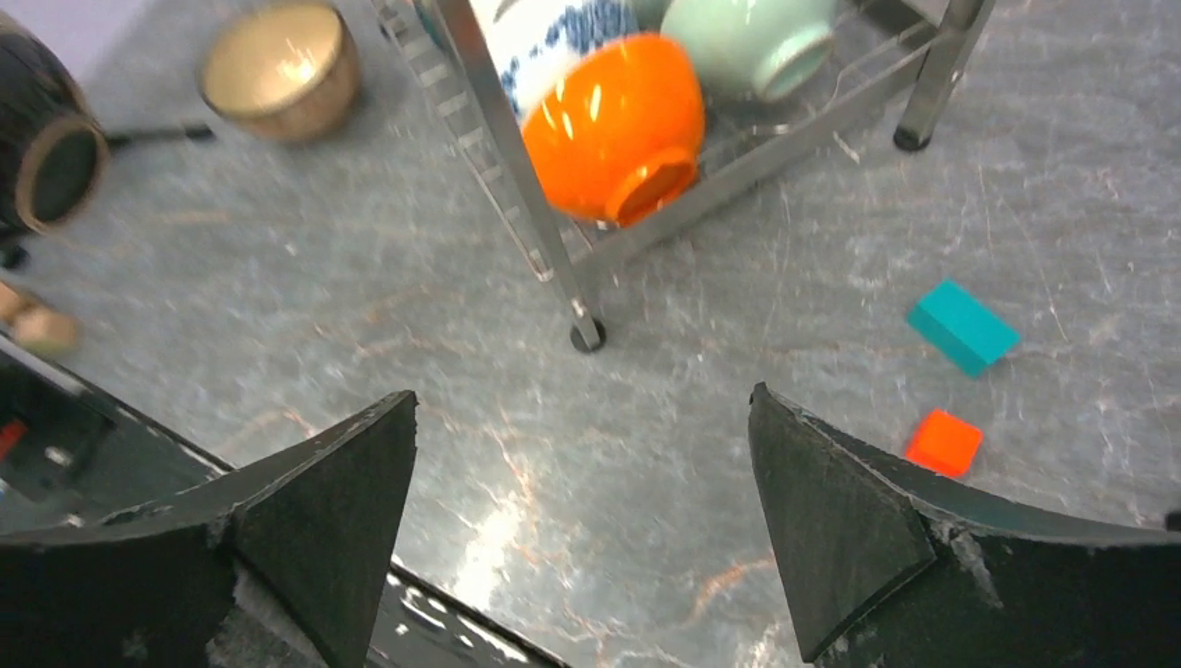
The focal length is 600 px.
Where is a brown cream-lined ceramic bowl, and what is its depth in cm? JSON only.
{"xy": [280, 73], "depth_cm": 51.9}
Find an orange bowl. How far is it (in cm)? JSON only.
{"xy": [613, 131], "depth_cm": 30.0}
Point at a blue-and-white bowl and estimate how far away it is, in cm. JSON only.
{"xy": [548, 34], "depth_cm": 32.4}
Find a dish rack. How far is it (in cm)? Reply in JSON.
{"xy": [563, 251], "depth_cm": 28.7}
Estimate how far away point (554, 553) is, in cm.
35.1
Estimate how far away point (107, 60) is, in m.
0.631
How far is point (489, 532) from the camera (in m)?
0.363
